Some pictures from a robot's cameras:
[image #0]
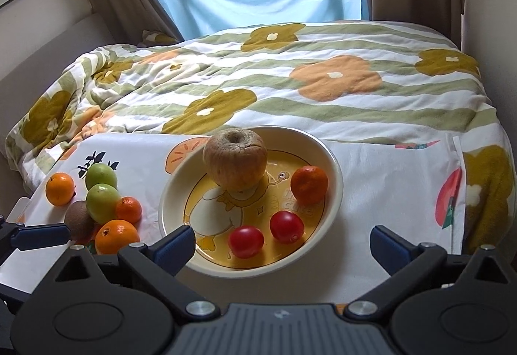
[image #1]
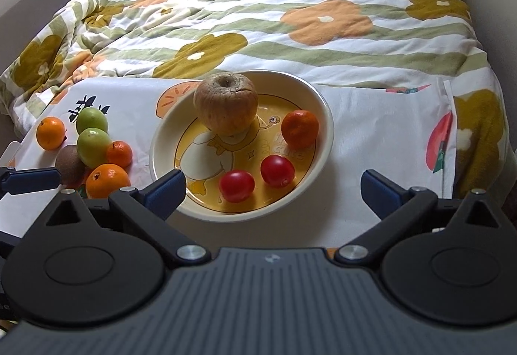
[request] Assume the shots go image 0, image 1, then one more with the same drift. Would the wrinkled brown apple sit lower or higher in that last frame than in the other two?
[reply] higher
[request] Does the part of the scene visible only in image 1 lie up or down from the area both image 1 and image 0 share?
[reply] down
